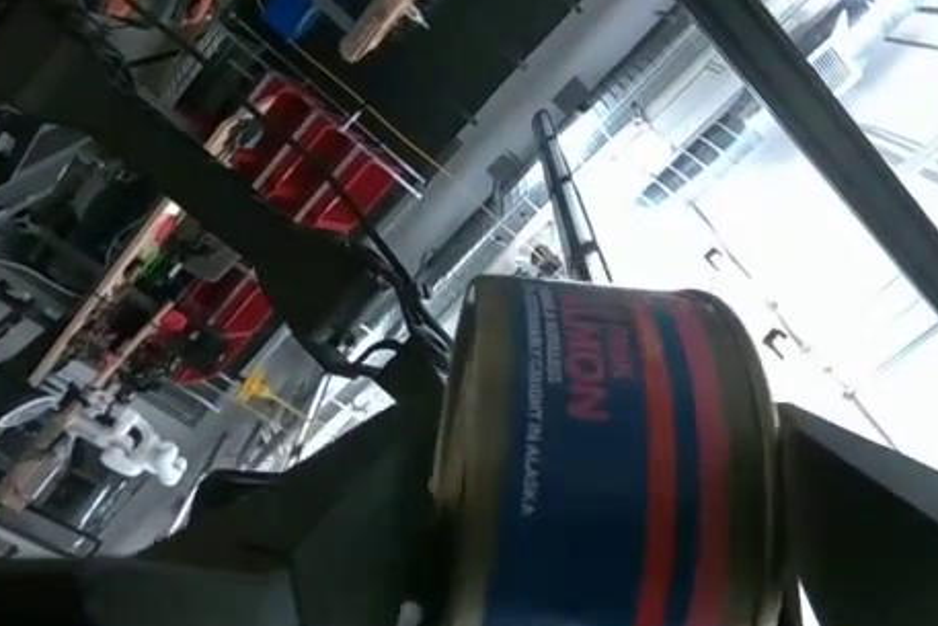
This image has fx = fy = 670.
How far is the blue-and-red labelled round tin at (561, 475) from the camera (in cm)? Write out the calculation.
True span: about 4.6 cm
Opposite edges: (438, 475), (772, 475)
Span in the image = 772 - 438 = 334 px
Depth = focal length * true span / span in the image = 670 * 4.6 / 334 = 9.2 cm
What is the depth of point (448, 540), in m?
0.086
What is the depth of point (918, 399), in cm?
245.6
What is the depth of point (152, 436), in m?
3.989
